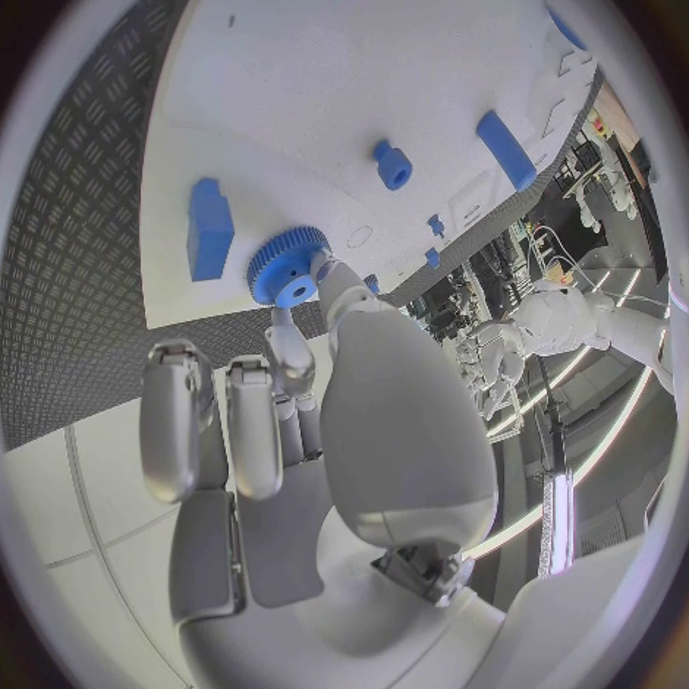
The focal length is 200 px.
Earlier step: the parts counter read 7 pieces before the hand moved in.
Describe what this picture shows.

A grey robot hand holds a toothed blue part at a white work surface with other blue parts on it, while white robotic equipment stands in the background.

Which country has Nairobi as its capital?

Kenya

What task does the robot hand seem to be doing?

Picking up or placing a blue gear

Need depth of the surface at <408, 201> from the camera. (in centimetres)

14.0

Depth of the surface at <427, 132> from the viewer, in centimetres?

7.8

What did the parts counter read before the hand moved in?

7 pieces

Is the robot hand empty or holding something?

Holding something

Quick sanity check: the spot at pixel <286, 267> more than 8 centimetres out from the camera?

Yes.

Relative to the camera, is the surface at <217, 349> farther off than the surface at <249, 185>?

Yes.

